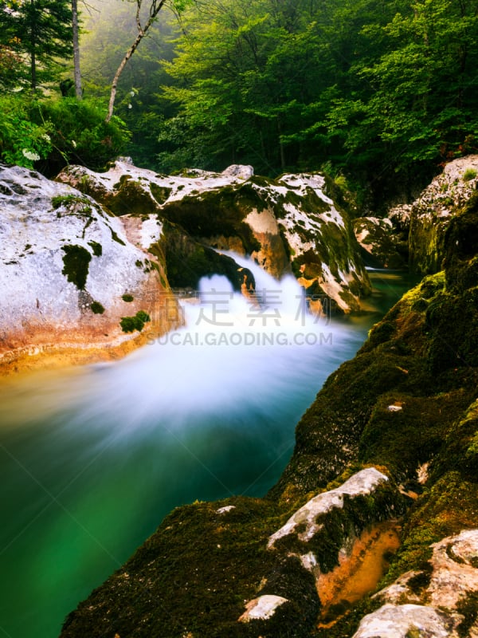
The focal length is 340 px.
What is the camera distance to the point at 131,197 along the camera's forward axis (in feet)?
27.8

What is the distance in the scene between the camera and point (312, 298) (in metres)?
8.23

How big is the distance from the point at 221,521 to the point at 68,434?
2.91 metres

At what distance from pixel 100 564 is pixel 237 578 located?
6.02 ft

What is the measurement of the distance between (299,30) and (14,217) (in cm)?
2151

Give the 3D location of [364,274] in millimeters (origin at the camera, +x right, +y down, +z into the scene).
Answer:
(3880, -1367, 10445)

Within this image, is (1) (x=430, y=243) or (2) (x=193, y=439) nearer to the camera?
(2) (x=193, y=439)

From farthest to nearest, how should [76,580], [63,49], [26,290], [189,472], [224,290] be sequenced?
[63,49]
[224,290]
[26,290]
[189,472]
[76,580]

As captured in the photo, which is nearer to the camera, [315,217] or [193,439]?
[193,439]

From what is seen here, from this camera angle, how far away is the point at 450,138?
14.5 m

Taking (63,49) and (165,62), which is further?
(165,62)

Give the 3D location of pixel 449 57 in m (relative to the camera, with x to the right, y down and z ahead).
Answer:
(8.53, -10.56, 13.67)

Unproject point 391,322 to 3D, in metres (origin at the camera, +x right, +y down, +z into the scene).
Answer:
(1.59, 0.04, 3.52)

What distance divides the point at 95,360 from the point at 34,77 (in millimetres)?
17151

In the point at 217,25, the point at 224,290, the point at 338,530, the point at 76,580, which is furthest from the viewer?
the point at 217,25

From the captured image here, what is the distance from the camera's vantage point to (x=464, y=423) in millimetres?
1625

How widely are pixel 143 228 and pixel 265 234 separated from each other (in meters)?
3.01

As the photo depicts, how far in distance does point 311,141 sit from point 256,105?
3.76 meters

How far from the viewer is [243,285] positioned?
7727 mm

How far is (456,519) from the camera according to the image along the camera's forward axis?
117 cm

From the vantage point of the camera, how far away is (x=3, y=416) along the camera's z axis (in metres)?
3.84

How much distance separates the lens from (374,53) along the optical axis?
685 inches

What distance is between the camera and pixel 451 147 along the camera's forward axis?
14.3 meters
